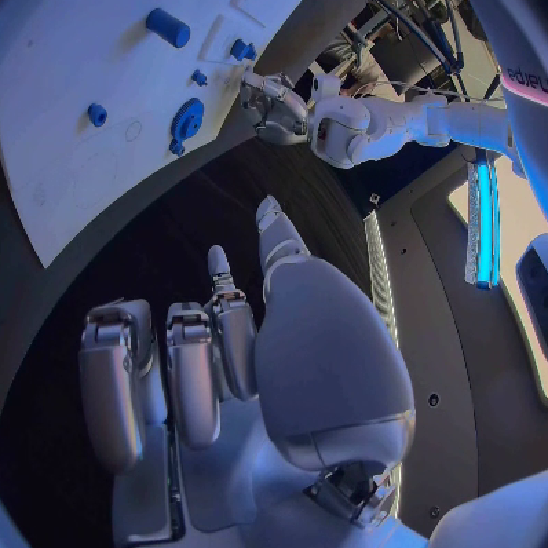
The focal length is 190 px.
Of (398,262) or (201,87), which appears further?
(398,262)

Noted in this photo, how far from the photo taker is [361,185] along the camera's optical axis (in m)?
2.433

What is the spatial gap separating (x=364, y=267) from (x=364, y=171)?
1.145 meters

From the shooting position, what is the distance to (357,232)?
7.488ft

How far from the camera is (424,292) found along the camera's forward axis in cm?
148.2

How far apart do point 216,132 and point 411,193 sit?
288.7cm

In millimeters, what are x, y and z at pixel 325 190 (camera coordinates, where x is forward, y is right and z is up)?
(1890, 555, 719)

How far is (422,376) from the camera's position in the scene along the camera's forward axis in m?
1.165

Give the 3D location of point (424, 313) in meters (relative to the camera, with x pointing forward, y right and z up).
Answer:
(1.395, 1.414, -0.279)

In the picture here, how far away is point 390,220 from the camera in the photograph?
2.295 meters

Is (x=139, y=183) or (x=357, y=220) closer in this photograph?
(x=139, y=183)

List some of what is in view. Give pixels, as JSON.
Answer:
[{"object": "board", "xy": [80, 66]}]

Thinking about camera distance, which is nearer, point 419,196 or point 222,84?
point 222,84

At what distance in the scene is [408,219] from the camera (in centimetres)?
205.1

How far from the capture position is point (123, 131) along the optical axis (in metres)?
0.141

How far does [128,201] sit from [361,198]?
9.508 ft

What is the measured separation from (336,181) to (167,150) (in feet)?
8.052

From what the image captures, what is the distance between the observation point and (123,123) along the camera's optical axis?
0.134 m
